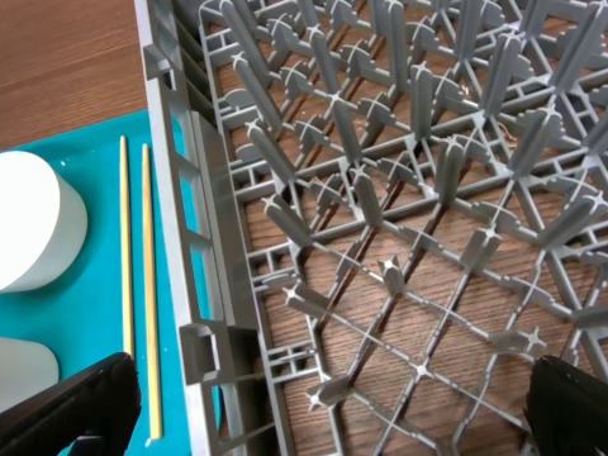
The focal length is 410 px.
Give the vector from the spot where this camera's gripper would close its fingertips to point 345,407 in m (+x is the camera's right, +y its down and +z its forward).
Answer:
(0.022, 0.088, 0.185)

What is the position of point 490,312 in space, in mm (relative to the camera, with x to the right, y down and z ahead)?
(126, 57, 269)

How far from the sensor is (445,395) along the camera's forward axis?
264 mm

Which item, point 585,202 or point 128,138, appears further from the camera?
point 128,138

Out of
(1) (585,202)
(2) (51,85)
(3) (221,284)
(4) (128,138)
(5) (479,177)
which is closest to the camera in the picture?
(1) (585,202)

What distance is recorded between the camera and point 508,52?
233mm

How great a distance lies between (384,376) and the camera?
277mm

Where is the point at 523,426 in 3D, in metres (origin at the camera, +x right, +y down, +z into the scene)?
(0.135, 0.122, 0.243)

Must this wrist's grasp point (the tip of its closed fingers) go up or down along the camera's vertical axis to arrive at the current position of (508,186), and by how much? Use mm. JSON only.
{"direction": "up", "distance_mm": 63}

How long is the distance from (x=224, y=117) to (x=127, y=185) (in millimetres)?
108

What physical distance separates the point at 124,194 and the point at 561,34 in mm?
378

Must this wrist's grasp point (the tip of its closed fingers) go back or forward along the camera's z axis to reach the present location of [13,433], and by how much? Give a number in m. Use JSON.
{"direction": "back", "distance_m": 0.032}

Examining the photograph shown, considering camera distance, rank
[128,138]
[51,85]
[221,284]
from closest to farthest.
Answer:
[221,284] < [128,138] < [51,85]

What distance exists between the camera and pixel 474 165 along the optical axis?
298mm

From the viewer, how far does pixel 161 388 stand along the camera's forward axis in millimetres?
315

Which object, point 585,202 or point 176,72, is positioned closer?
point 585,202

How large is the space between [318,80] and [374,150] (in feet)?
0.284

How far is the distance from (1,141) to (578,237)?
52.8 centimetres

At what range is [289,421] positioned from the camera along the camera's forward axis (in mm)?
282

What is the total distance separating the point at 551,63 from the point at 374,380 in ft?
0.897

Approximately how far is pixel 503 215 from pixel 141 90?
345 mm

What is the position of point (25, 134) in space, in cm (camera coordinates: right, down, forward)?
(-27.9, -9.4, 42.9)

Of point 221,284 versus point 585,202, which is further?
point 221,284

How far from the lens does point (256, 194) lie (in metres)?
0.332

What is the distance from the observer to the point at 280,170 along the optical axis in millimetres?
299

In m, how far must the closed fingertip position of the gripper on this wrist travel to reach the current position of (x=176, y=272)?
0.153

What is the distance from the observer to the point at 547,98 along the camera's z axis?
0.289m
